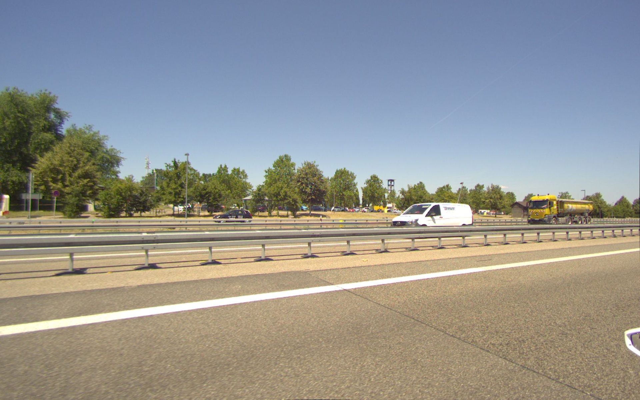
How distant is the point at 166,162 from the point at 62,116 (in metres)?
28.1

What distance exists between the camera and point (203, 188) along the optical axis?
1603 inches

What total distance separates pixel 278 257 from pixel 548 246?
404 inches

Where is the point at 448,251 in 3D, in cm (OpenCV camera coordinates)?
(394, 146, 1023)

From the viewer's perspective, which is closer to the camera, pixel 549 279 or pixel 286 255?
pixel 549 279

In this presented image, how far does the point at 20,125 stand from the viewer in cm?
5033

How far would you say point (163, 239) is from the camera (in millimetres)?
6978

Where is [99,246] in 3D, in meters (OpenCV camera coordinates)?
(-4.34, 0.83, 6.41)

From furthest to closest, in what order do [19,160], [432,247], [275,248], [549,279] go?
1. [19,160]
2. [432,247]
3. [275,248]
4. [549,279]

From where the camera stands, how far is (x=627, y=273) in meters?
7.57

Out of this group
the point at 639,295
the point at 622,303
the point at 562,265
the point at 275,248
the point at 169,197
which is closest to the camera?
the point at 622,303

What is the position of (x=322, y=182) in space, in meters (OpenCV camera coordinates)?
(0.01, -2.91, 49.09)

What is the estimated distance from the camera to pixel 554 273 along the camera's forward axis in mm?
7273

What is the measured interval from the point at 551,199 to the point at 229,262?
43.3 metres

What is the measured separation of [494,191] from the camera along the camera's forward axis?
72.0 metres

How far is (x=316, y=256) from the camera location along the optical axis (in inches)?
343

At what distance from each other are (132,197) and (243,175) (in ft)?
131

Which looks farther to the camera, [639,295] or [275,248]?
[275,248]

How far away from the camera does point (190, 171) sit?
2326 inches

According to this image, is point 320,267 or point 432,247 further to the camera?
point 432,247

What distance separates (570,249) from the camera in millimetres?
11492

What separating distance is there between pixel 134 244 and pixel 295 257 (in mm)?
3602

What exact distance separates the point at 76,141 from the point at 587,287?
46144 millimetres
